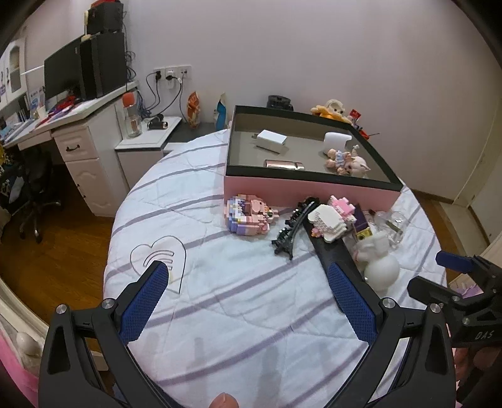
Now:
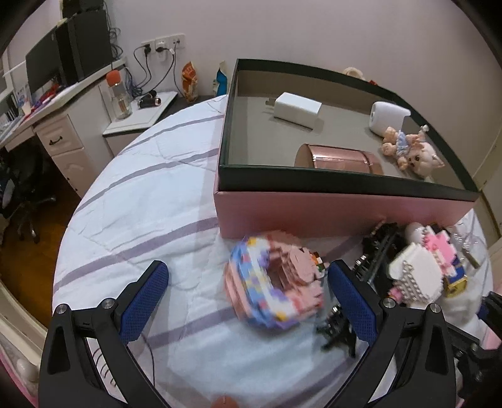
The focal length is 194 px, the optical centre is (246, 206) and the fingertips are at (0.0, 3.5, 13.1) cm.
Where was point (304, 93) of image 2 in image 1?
[279, 129]
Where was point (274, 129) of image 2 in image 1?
[255, 153]
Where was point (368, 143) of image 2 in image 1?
[318, 160]
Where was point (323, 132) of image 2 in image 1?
[285, 155]
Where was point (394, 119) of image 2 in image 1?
[338, 143]
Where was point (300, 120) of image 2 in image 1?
[272, 148]
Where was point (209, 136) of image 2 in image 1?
[217, 155]
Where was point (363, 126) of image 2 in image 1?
[318, 150]
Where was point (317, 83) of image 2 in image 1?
[289, 121]
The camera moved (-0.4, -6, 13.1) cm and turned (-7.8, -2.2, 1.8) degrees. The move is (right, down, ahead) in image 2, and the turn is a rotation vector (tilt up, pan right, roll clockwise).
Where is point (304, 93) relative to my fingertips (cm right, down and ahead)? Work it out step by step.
Match in image 1: (279, 129)
Lens distortion: too large to triangulate
Depth ~ 25.0 cm
Right of the camera ~ 8.9 cm
Down from the camera ~ -17.4 cm
From the fingertips = (right, down, depth) - fingertips = (8.9, -17.4, 25.0) - (0.0, 3.5, 13.1) = (8.9, -20.9, 11.9) cm
Between the fingers? no
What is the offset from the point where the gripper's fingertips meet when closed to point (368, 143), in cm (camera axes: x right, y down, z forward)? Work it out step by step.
Match in image 1: (318, 160)
Lens distortion: too large to triangulate
Depth ~ 19.9 cm
Right of the camera ~ 15.4 cm
Down from the camera ~ -8.0 cm
From the fingertips = (right, down, depth) - fingertips = (15.4, -8.0, 19.9) - (0.0, 3.5, 13.1) = (15.4, -11.5, 6.8) cm
Between the fingers? no
